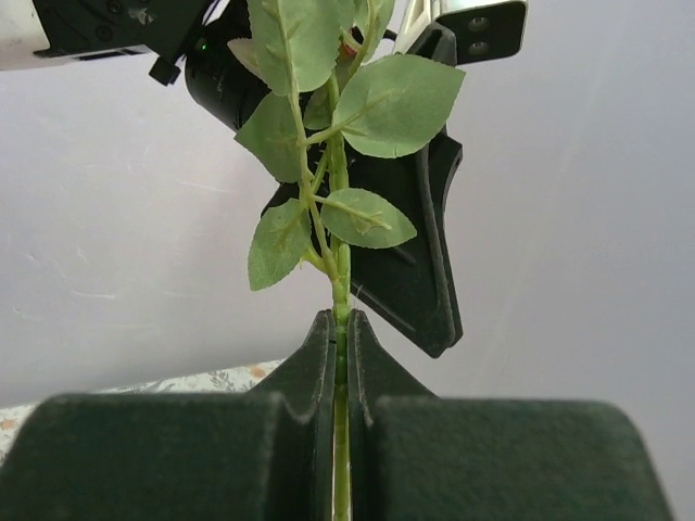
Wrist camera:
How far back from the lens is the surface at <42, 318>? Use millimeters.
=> about 618 mm
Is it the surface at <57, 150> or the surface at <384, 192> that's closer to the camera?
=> the surface at <384, 192>
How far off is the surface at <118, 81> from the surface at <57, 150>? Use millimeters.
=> about 122 mm
